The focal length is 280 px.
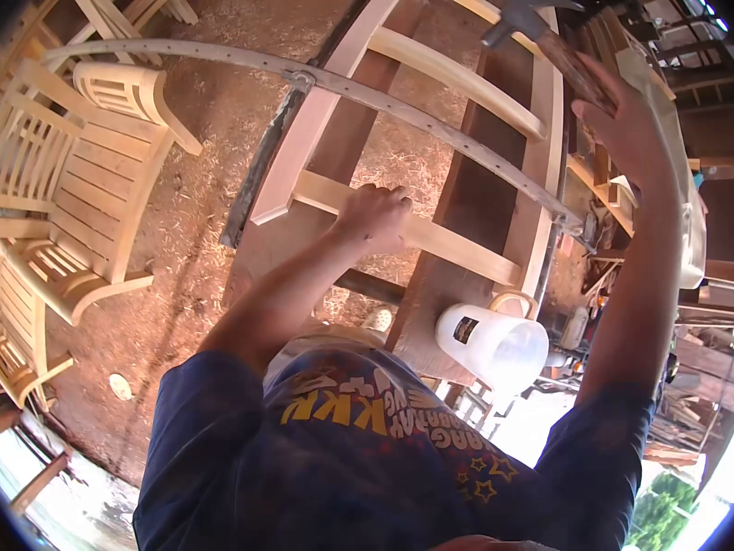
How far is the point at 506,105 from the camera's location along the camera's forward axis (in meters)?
0.484

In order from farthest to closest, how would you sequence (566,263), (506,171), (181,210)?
(566,263) > (181,210) > (506,171)

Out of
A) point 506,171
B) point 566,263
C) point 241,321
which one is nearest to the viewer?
point 241,321

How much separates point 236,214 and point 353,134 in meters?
0.281

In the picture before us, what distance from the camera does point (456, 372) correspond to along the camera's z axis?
59.7cm

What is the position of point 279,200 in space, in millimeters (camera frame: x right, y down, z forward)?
(-131, -112, 398)

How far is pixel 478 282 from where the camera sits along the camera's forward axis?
595 millimetres

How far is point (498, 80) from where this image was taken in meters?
0.577

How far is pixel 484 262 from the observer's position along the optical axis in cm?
49.7

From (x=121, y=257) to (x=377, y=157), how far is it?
4.184 ft

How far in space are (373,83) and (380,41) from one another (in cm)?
10.2

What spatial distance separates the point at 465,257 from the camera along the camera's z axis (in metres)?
0.490

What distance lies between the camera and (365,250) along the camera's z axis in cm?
41.2

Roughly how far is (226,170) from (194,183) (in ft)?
0.596

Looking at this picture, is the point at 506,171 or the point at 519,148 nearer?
the point at 506,171

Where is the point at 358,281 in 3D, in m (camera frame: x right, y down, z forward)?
(-0.018, 0.013, 0.581)

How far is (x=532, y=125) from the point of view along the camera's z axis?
499mm

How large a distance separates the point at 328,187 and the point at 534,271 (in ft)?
1.442

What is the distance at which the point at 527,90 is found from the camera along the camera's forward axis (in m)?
0.603

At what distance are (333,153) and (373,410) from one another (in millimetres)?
446

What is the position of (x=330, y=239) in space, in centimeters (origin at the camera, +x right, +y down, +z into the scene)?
(-5.0, -4.8, 37.9)

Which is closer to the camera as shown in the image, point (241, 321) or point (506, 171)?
point (241, 321)

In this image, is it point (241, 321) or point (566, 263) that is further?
point (566, 263)
